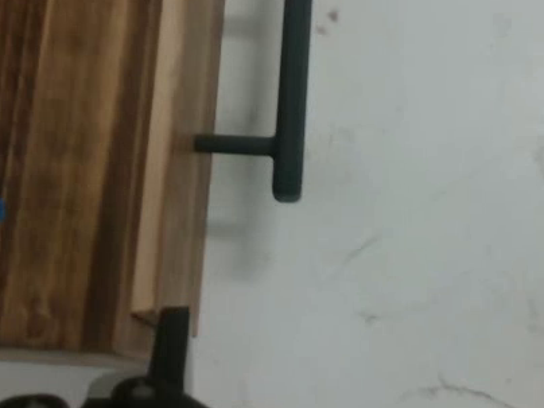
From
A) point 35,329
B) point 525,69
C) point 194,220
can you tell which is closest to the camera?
point 35,329

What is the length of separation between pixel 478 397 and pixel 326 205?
0.130 metres

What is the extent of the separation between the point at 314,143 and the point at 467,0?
126 mm

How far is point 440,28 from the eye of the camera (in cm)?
48.8

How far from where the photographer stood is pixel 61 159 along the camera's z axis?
343 mm

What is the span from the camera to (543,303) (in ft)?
1.465

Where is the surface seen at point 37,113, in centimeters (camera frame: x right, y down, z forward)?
(-10.2, -3.9, 35.0)

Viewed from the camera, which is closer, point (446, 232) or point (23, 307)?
point (23, 307)

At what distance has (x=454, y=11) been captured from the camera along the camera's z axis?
0.490m

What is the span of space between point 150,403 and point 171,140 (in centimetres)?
24.7

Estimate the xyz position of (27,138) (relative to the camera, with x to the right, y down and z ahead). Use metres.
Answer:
(-0.105, -0.029, 0.347)

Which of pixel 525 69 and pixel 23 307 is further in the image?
pixel 525 69

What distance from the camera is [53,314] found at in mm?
328

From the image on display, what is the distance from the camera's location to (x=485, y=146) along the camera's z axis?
469 mm

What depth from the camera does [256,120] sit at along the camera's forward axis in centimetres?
48.5

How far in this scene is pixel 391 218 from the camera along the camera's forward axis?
0.464 metres

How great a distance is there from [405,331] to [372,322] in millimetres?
18

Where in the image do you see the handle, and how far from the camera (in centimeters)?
(294, 37), 41.5 centimeters
